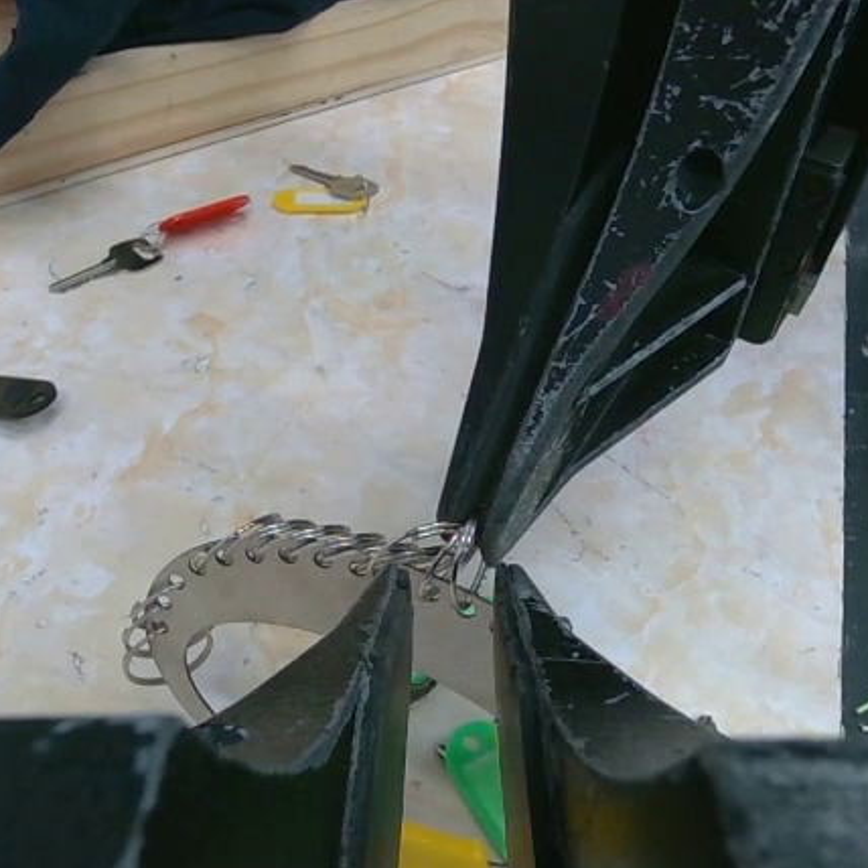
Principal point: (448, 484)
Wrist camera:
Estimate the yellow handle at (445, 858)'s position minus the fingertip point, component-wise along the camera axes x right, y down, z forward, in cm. (-0.2, 7.8, 5.5)
